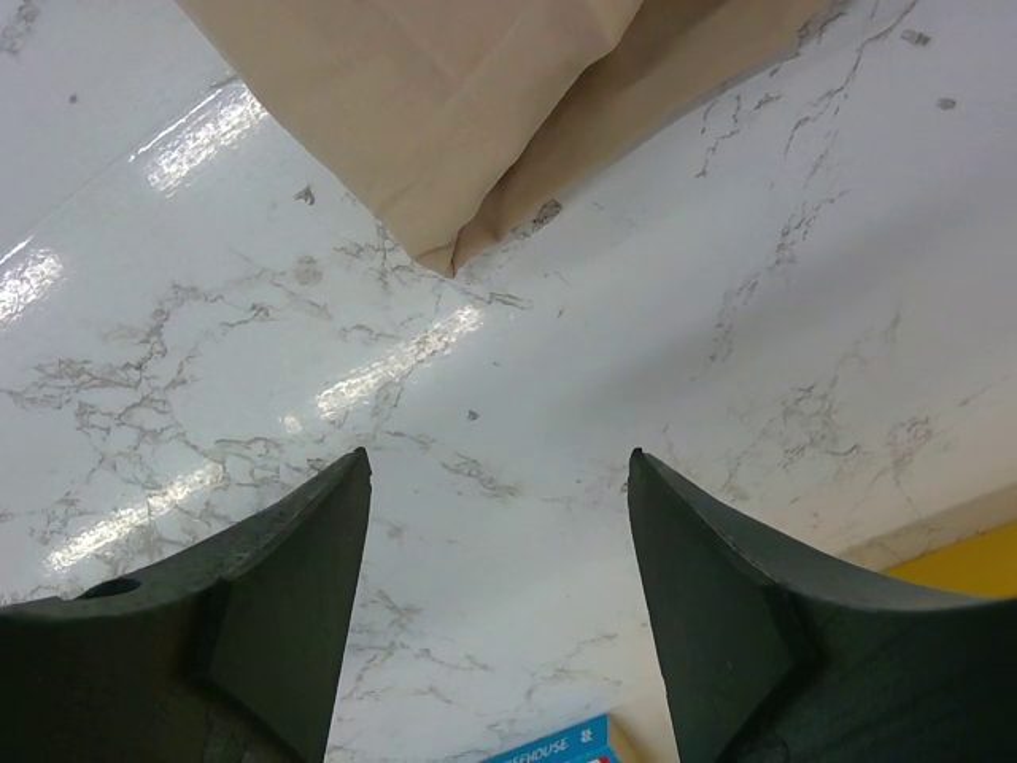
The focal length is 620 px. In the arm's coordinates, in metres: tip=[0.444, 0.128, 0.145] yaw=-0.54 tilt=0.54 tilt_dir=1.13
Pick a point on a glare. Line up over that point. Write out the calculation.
Glare: at (366, 380)
Spot straight below the gripper: (518, 335)
Gap right in the image ≈ -0.070 m
Gap up in the image ≈ -0.022 m
Image right, in the arm's axes = (cos(yaw), sin(yaw)) = (cos(-0.54), sin(-0.54)) = (0.858, -0.514)
Image up, in the arm's axes = (-sin(yaw), cos(yaw)) = (0.514, 0.858)
Move = gap right × image right + gap up × image up = -0.070 × (0.858, -0.514) + (-0.022) × (0.514, 0.858) = (-0.071, 0.017) m
Goal = tip + move = (0.444, 0.128) + (-0.071, 0.017) = (0.373, 0.145) m
Length of the move = √((-0.071)² + 0.017²) = 0.073 m
Lined up to begin with (within 0.02 m)? 0.073 ≥ 0.02, so no
